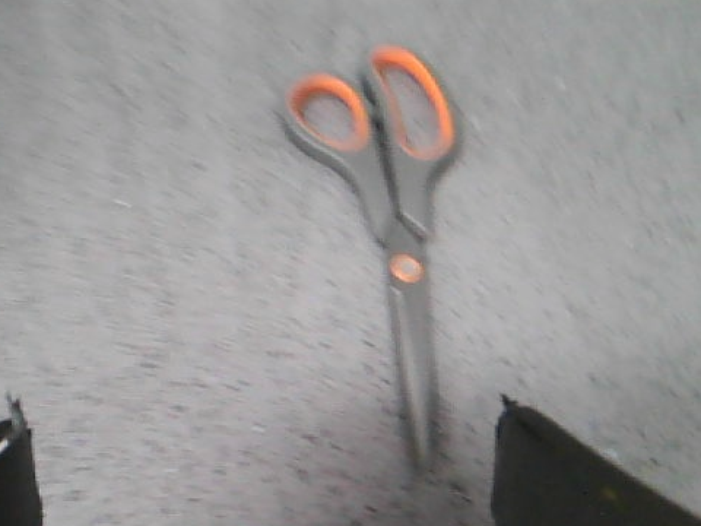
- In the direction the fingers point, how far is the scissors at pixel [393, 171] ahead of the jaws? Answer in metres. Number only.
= 0.206
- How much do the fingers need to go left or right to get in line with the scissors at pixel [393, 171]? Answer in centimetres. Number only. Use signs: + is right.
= 5.7
